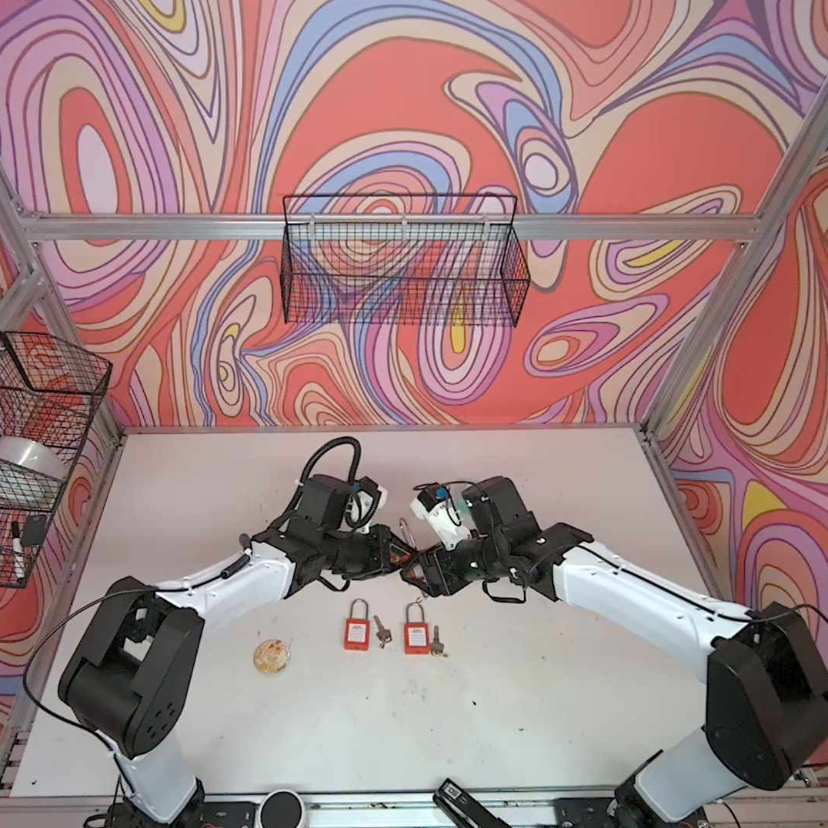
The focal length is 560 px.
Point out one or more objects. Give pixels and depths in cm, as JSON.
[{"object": "round black white speaker", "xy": [282, 814], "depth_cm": 71.3}, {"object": "beige round badge", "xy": [270, 656], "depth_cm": 89.9}, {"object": "back black wire basket", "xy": [405, 259], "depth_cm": 99.8}]
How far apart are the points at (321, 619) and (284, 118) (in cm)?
77.8
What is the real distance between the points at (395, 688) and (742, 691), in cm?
52.4
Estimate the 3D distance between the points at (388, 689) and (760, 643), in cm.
51.9
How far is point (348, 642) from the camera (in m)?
0.906
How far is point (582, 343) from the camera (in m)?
1.142
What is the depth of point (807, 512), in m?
0.845
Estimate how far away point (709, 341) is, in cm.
109.3
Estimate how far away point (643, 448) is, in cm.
123.8
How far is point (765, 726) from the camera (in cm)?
44.1
